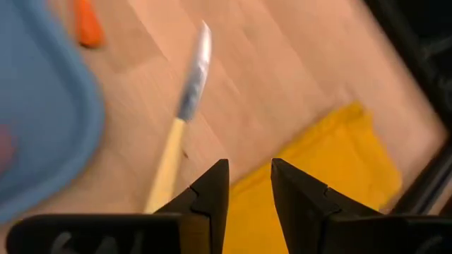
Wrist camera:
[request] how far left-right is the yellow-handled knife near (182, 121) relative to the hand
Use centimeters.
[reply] left by 5.2 centimeters
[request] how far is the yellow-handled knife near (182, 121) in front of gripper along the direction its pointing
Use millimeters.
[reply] 106 millimeters
